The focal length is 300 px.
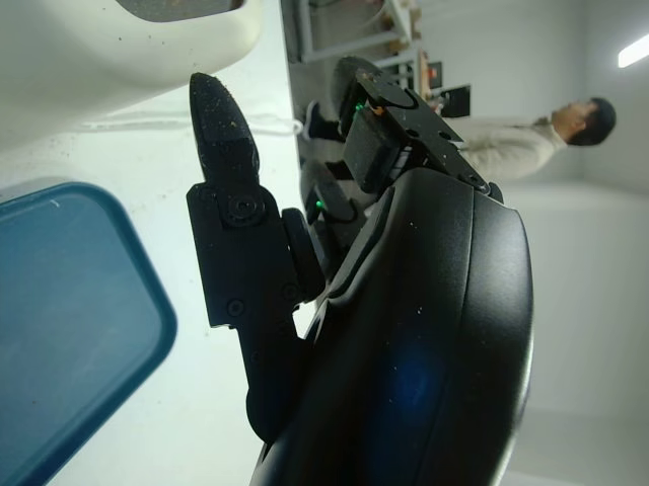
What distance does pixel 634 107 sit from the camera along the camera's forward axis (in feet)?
8.990

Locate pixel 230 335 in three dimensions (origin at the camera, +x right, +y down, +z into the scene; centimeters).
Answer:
(-10.4, 12.2, 38.0)

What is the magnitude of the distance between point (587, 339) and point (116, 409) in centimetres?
414.7

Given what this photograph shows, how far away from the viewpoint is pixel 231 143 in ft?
0.264

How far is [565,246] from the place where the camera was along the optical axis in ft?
9.557

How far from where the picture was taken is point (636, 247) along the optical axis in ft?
9.051

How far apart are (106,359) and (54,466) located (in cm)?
7.2

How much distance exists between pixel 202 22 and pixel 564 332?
4.070 m

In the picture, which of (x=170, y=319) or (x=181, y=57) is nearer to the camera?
(x=181, y=57)

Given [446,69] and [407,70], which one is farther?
[446,69]

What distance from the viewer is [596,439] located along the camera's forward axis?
2.970 m

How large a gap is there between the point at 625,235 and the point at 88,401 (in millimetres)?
3986

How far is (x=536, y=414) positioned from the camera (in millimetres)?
3353

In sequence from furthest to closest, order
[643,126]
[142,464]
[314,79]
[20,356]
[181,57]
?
[643,126] > [314,79] > [142,464] > [20,356] > [181,57]

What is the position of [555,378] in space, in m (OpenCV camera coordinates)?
(2.570, 1.497, 3.196)

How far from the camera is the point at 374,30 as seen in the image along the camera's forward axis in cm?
236.3

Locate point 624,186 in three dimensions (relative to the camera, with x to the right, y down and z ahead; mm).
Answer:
(3104, -511, 2967)

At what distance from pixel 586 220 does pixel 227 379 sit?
11.963ft

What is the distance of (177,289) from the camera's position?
306 millimetres

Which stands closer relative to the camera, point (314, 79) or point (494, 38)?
point (314, 79)

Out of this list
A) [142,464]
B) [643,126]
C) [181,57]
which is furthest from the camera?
[643,126]

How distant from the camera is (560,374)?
317.2 centimetres

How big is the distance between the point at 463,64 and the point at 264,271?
12.995 feet
